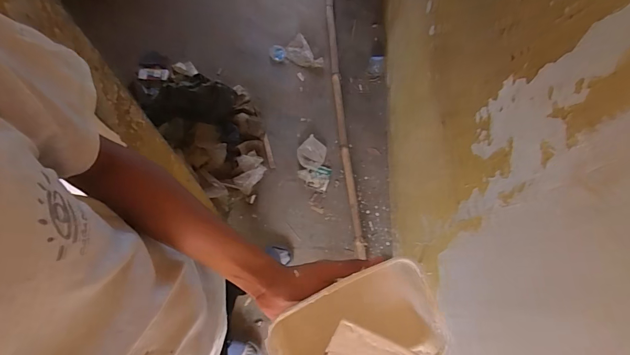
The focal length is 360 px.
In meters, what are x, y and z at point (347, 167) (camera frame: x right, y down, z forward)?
(0.144, -0.043, 1.614)

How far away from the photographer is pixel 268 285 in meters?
0.409

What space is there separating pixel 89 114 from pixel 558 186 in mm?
652

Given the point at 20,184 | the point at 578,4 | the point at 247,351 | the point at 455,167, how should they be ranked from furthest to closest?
1. the point at 247,351
2. the point at 455,167
3. the point at 578,4
4. the point at 20,184

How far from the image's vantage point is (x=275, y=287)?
1.336 feet

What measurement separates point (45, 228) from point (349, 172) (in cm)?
142.0

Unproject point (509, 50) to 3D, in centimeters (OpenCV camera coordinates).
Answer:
(38.0, -24.8, 70.6)

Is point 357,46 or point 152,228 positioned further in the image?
point 357,46

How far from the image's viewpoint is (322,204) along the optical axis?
1566 millimetres

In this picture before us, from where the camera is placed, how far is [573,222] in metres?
0.551

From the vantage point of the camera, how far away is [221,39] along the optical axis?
1.793 m

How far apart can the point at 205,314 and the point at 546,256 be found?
557 mm

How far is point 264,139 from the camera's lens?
160.5 cm

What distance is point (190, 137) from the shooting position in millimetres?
1417

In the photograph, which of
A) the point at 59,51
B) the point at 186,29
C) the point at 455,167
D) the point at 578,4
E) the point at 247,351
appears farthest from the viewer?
the point at 186,29

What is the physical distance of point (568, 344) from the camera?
0.558 meters

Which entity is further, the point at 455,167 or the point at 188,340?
the point at 455,167

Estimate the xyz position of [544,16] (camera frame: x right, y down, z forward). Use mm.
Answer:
(392, -276, 619)

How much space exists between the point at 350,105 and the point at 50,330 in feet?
5.499

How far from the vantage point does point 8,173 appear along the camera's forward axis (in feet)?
0.702

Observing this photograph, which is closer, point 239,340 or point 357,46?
point 239,340

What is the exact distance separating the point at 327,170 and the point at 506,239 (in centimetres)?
97.0

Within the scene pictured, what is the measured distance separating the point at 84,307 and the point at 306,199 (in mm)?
1319
